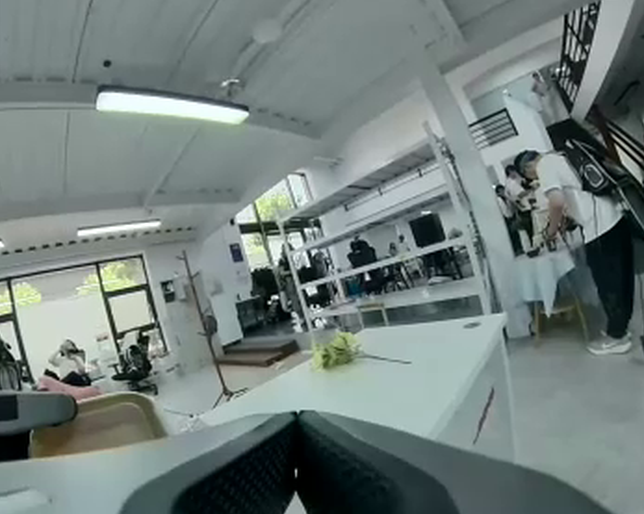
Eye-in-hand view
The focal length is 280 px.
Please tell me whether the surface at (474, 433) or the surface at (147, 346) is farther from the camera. The surface at (147, 346)
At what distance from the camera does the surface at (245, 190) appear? Roughly 14.6 ft
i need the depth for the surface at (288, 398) Roughly 2.3 ft
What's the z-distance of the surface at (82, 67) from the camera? Roughly 4.5 ft
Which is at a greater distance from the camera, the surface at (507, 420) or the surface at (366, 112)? The surface at (366, 112)
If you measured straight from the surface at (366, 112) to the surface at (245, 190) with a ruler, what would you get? Roughly 7.7 ft
